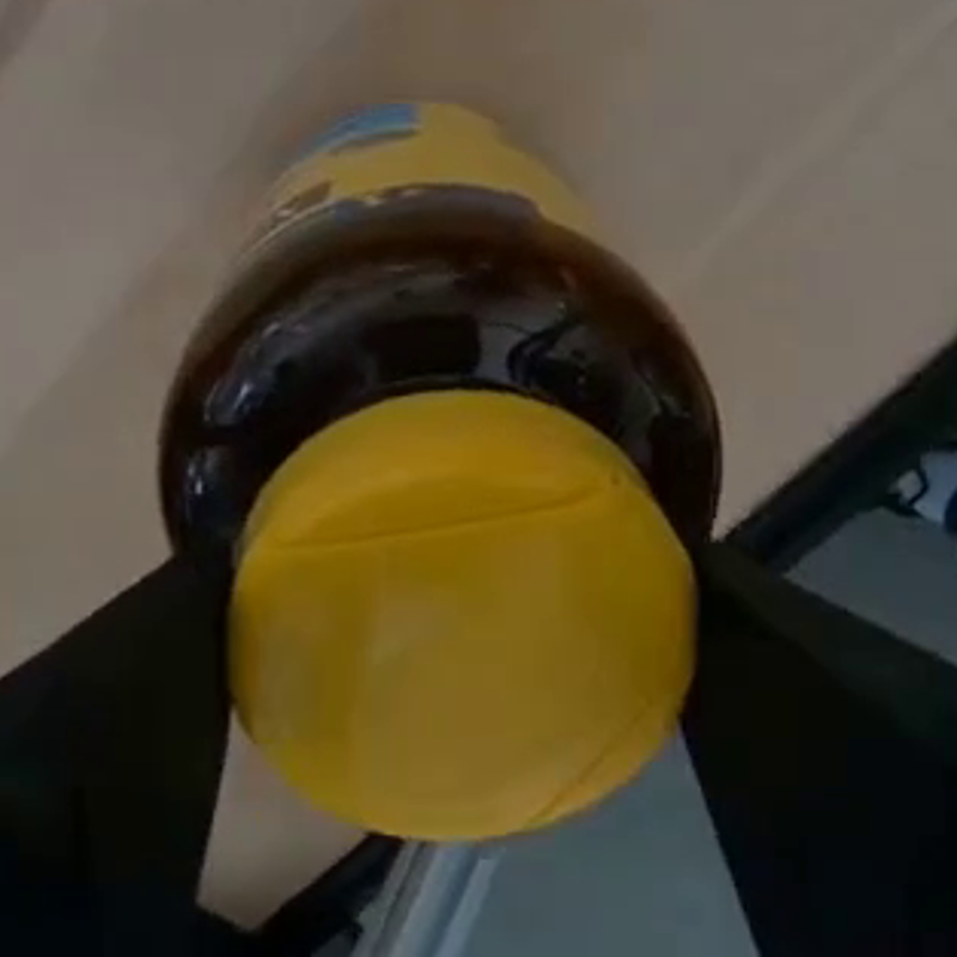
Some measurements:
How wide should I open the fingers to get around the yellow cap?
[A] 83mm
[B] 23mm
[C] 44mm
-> [C] 44mm
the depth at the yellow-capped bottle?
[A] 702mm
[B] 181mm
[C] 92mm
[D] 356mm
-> [C] 92mm
